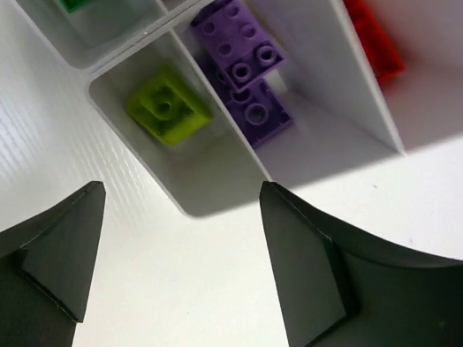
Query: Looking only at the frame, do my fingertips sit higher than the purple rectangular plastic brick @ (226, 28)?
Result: nope
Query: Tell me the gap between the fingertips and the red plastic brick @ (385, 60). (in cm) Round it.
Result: 12 cm
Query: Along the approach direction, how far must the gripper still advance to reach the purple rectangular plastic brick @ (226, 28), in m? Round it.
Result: 0.09 m
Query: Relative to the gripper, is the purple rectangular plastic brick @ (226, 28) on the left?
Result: nope
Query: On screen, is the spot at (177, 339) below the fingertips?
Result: yep
